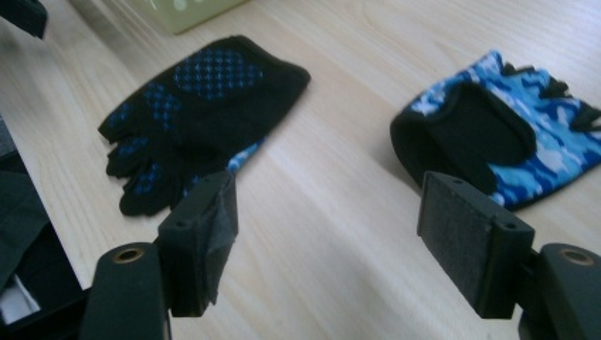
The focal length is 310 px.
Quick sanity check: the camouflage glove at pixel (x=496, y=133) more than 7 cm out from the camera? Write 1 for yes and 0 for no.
1
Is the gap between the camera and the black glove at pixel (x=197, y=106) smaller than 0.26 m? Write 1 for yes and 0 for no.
1
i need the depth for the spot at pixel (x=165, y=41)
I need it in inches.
around 9.0 in
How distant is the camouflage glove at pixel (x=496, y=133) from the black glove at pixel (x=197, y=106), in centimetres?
around 16.9 cm
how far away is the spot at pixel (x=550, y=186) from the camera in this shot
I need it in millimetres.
around 151 mm
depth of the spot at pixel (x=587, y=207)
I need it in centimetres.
around 15.7 cm
